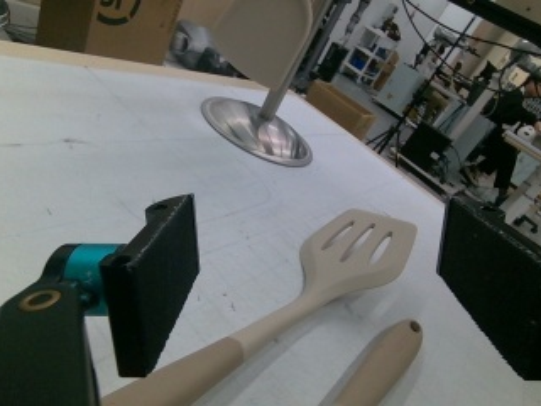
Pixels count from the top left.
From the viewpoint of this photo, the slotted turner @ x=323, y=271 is 25.9 cm away.
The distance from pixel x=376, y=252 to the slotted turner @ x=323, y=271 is 6.8 cm.
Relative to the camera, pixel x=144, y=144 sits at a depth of 31.0 cm.
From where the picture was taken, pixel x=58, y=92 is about 31.1 cm away.
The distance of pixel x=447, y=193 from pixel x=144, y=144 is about 302.8 cm.
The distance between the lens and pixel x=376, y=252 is 30.3 cm.
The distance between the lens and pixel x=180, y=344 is 18.0 cm.
